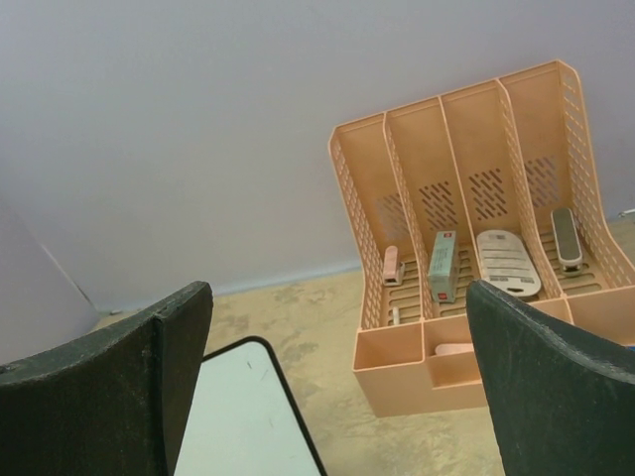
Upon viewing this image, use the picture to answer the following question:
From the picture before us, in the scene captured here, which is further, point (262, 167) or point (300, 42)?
point (262, 167)

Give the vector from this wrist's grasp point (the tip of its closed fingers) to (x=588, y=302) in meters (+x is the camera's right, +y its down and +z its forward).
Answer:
(0.285, 0.052, 0.294)

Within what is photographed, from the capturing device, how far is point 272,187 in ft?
2.553

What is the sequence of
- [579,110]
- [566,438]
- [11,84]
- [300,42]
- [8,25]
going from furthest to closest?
[11,84]
[8,25]
[300,42]
[579,110]
[566,438]

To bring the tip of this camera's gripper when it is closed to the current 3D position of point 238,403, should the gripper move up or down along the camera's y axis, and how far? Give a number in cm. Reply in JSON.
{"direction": "down", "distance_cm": 14.0}

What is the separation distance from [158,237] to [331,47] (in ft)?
1.696

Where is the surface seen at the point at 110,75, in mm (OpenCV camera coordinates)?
(-339, -266, 729)

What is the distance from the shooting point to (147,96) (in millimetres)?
735

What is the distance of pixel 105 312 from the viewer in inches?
41.75

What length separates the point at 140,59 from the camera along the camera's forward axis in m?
0.702

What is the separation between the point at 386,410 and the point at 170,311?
453 millimetres

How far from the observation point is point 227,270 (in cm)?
90.9

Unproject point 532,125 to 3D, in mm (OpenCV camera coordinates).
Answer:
(306, -160, 596)

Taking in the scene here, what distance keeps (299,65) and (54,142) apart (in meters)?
0.496

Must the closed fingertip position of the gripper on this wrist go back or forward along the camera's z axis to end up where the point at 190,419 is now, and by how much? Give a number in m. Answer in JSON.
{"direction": "forward", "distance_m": 0.266}

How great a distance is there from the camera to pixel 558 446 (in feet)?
0.273

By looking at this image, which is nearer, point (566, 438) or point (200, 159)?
point (566, 438)

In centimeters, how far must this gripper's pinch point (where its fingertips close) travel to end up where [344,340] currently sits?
53.0

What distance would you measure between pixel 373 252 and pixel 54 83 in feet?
2.012

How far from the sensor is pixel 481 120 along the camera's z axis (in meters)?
0.610

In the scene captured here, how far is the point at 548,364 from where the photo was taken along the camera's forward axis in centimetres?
8.7

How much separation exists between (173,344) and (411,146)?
1.935 ft

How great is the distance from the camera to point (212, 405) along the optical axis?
41.5 cm

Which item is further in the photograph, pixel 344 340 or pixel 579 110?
pixel 344 340

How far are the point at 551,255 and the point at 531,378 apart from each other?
612 mm

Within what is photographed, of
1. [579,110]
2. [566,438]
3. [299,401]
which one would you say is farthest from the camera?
[299,401]

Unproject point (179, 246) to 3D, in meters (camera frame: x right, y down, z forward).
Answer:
(-0.282, 0.018, 0.899)
